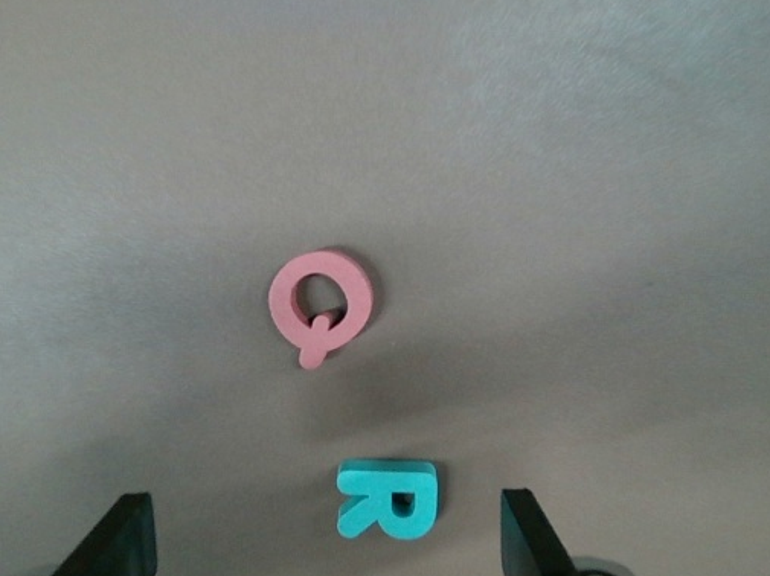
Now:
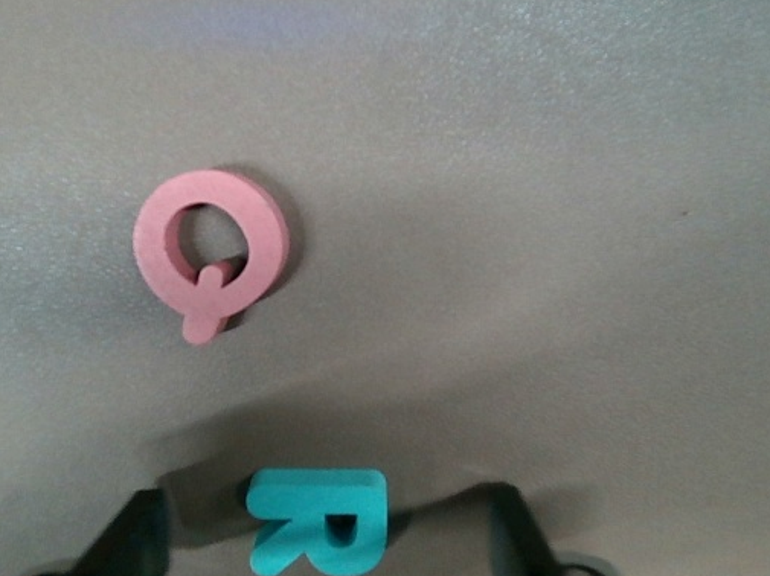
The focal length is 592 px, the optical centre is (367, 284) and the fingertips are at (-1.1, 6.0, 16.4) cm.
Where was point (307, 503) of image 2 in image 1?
[379, 484]
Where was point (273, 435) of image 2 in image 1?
[357, 433]
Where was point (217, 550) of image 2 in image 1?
[313, 516]
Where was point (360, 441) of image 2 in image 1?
[418, 441]
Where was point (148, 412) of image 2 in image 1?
[269, 415]
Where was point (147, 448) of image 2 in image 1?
[264, 441]
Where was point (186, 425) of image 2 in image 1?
[295, 425]
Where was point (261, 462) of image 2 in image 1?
[347, 453]
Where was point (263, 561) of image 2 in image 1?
[346, 526]
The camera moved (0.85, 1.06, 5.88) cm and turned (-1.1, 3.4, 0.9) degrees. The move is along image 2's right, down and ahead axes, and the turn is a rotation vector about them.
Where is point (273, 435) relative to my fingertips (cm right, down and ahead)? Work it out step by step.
Match in image 1: (357, 433)
Lens distortion: small
With the camera's turn undone = (357, 433) rotated by (1.1, -3.4, -0.9) degrees = (324, 422)
Shift in x = 324 - 273 = 51 px
Pixels from centre = 324 - 367 = -43 px
Depth = (focal length × move right - pixels from centre × move ahead) / shift = (592 × 0.85 - (-43) × 5.88) / 51 = (503.2 - (-252.84)) / 51 = 756.04 / 51 = 14.8 cm
Right of the camera = (x - centre x) × depth / focal length = (273 - 367) × 14.8 / 592 = -2.4 cm
Down from the camera = (y - centre y) × depth / focal length = (435 - 284) × 14.8 / 592 = 3.8 cm
From the fingertips = (right, down, depth) - fingertips = (-2.4, 3.8, 14.8) - (-1.1, 6.0, 16.4) = (-1.3, -2.2, -1.6) cm
Between the fingers? no
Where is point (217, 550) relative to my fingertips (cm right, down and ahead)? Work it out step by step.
Match in image 1: (313, 516)
Lens distortion: small
With the camera's turn undone = (313, 516) rotated by (1.1, -3.4, -0.9) degrees = (281, 506)
Shift in x = 281 - 217 = 64 px
Pixels from centre = 281 - 367 = -86 px
Depth = (focal length × move right - pixels from centre × move ahead) / shift = (592 × 0.85 - (-86) × 5.88) / 64 = (503.2 - (-505.68)) / 64 = 1008.88 / 64 = 15.8 cm
Right of the camera = (x - centre x) × depth / focal length = (217 - 367) × 15.8 / 592 = -4.0 cm
Down from the camera = (y - centre y) × depth / focal length = (550 - 284) × 15.8 / 592 = 7.1 cm
From the fingertips = (right, down, depth) - fingertips = (-4.0, 7.1, 15.8) - (-1.1, 6.0, 16.4) = (-2.9, 1.1, -0.6) cm
Between the fingers? maybe
